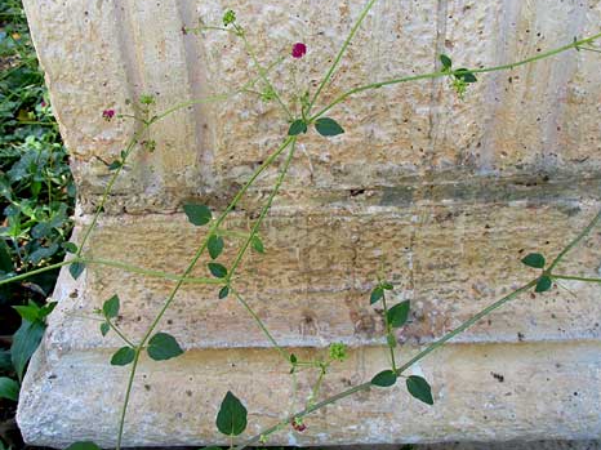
Assess if the green leaf at (25,344) is at a larger distance from the camera than the thin green stem at (482,68). Return a boolean.
true
How far into the scene is the small rounded leaf at (231,415), counting from the camera? Measure in m. Answer in a sentence.
The small rounded leaf at (231,415) sits about 0.694m away.
Depth of the limestone block at (467,375) from the viewer? Measure in m. Tell me briefly.
Maybe 0.818m.
Estimate how far from the lens the surface at (424,308) is. Measure in m. Tell me briefly.
About 0.819m.
Say whether the surface at (187,58) is located less than 0.91m from the camera that shot this. Return a boolean.
true
